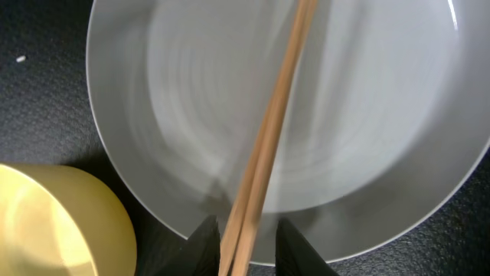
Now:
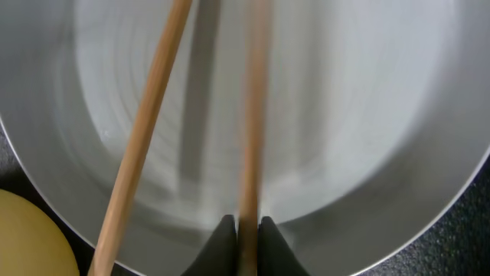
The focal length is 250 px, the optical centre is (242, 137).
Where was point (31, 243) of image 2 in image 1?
[106, 211]
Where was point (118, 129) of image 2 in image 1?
[174, 125]
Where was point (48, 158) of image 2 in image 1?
[122, 145]
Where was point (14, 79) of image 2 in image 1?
[102, 83]
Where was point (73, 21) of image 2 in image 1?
[145, 38]
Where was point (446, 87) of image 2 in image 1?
[452, 96]
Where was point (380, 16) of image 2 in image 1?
[396, 37]
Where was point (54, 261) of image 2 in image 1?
[121, 228]
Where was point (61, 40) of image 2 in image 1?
[135, 53]
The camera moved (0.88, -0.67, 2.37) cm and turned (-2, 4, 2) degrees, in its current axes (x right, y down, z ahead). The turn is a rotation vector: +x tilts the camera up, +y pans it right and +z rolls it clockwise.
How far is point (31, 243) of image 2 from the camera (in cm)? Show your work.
In image 1: (106, 211)
Lens distortion: small
Without the rotation = (106, 211) rotated by (2, -4, -2) degrees = (87, 210)
Shift in x = 87 - 31 = 56 px
Pixels from centre = 87 - 242 = -155 px
Depth = (focal length · move right - pixels from centre · move ahead) / shift = (250 · 0.88 - (-155) · 2.37) / 56 = (220 - (-367.35)) / 56 = 587.35 / 56 = 10.5 cm
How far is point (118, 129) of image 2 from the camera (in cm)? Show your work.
In image 1: (174, 125)
Lens distortion: small
Without the rotation = (174, 125) rotated by (2, -4, -2) degrees = (154, 119)
Shift in x = 154 - 118 = 36 px
Pixels from centre = 154 - 242 = -88 px
Depth = (focal length · move right - pixels from centre · move ahead) / shift = (250 · 0.88 - (-88) · 2.37) / 36 = (220 - (-208.56)) / 36 = 428.56 / 36 = 11.9 cm
